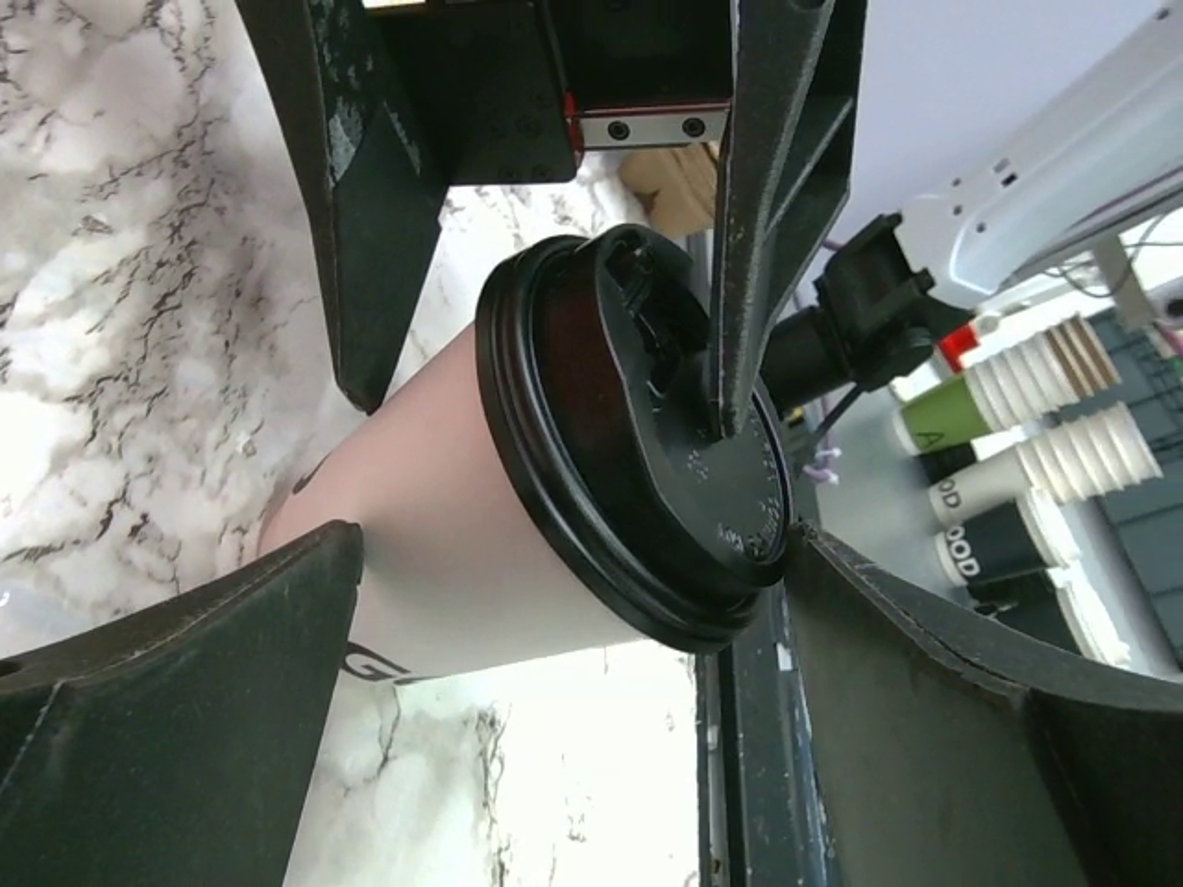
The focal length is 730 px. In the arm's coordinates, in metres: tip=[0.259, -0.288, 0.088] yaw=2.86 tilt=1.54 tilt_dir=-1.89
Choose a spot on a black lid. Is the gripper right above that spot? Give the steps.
Black lid: at (662, 512)
Where the gripper would land: (565, 543)
Error right in the picture ≈ -0.009 m (measured parallel to the ground, though from here the point appears right of the landing spot)
Error up in the picture ≈ -0.010 m (measured parallel to the ground, though from here the point appears above the landing spot)
Picture right, in the arm's axes = (cos(yaw), sin(yaw)) = (cos(2.86), sin(2.86)) = (-0.961, 0.278)
Picture up, in the arm's axes = (-sin(yaw), cos(yaw)) = (-0.278, -0.961)
Move = error right * picture right + error up * picture up = -0.009 * (-0.961, 0.278) + (-0.010) * (-0.278, -0.961) = (0.011, 0.007) m
Target = tip + move = (0.259, -0.288) + (0.011, 0.007) = (0.270, -0.281) m
Length of the move = sqrt(0.011^2 + 0.007^2) = 0.013 m
Lined up (within 0.02 m)? 0.013 < 0.02, so yes
